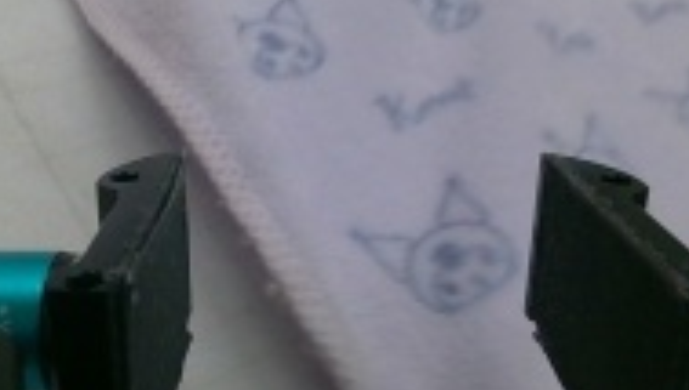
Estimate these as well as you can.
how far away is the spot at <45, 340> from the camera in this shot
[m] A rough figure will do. ~0.07 metres
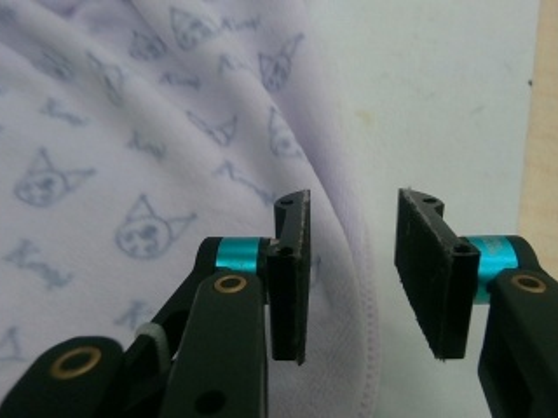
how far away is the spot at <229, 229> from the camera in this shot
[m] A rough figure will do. ~0.13 metres
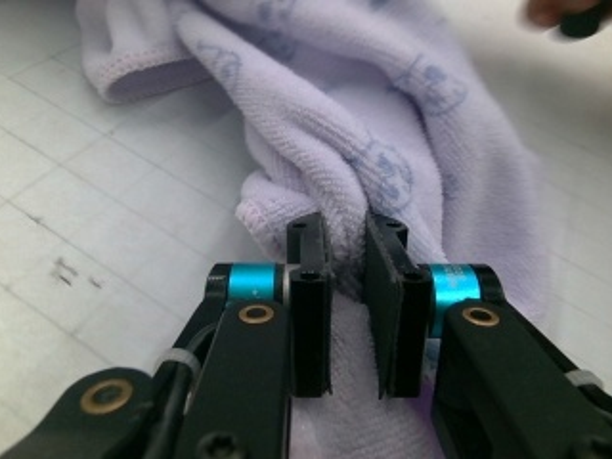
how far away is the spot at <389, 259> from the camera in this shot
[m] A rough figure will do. ~0.08 metres
